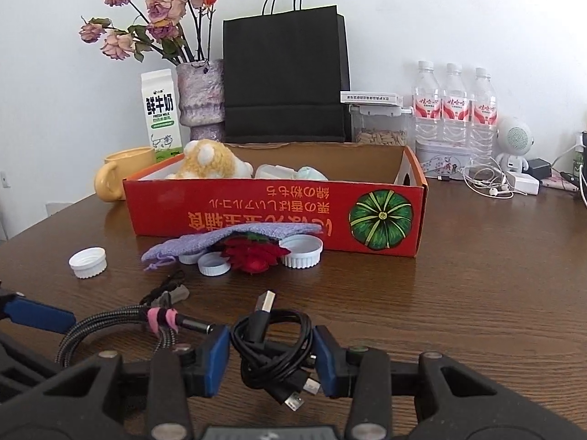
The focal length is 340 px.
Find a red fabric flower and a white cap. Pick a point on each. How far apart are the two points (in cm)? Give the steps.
Red fabric flower: at (253, 256), depth ≈ 27.9 cm
White cap: at (88, 262), depth ≈ 30.8 cm
Offset in the image plane ≈ 16.9 cm
Depth offset = 30.8 − 27.9 = 2.9 cm
Distance = √(offset in the image plane² + depth offset²) = √(16.9² + 2.9²) = 17.1 cm
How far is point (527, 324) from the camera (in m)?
0.203
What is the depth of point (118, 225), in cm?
44.8
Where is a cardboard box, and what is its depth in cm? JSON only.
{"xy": [370, 209], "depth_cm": 29.8}
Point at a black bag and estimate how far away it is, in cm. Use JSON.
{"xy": [286, 62], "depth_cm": 59.5}
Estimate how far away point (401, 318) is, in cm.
23.3
